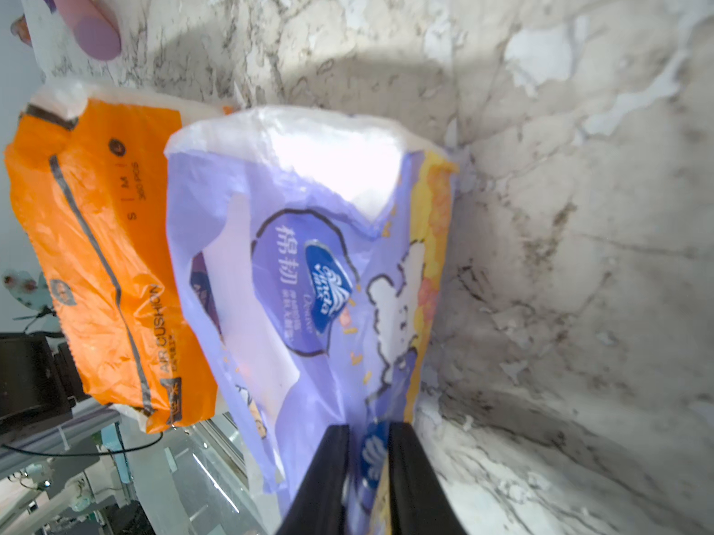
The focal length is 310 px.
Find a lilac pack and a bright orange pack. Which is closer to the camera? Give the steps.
Lilac pack: at (310, 197), depth ≈ 8.0 cm
Bright orange pack: at (86, 162), depth ≈ 11.4 cm
Depths: 8.0 < 11.4
Closer to the camera: lilac pack
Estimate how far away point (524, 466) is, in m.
0.10
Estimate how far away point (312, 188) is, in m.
0.08
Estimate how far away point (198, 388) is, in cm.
15.3
